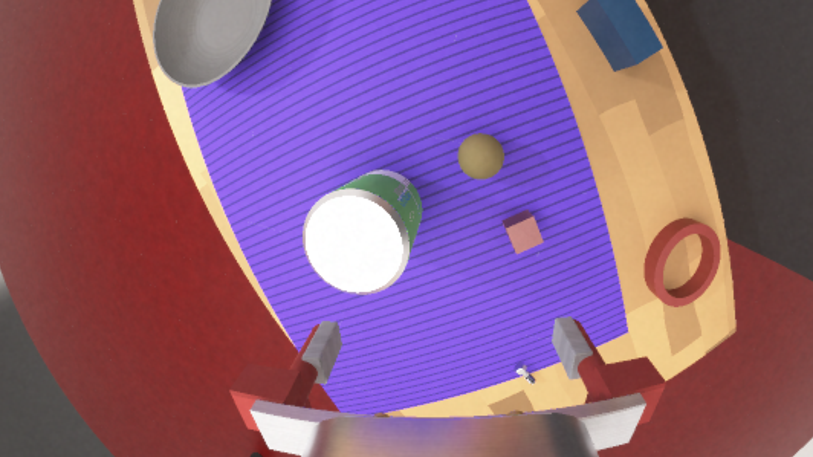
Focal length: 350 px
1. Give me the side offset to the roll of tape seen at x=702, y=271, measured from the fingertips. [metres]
0.304 metres to the right.
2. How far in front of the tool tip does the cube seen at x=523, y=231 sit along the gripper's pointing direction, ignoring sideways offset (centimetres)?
~16.6 centimetres.
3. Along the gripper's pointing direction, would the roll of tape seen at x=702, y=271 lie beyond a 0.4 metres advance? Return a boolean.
False
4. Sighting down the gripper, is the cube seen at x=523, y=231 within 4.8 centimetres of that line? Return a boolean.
False
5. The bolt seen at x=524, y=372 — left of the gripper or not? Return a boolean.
False
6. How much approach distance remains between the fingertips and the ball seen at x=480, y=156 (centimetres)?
~15.6 centimetres.
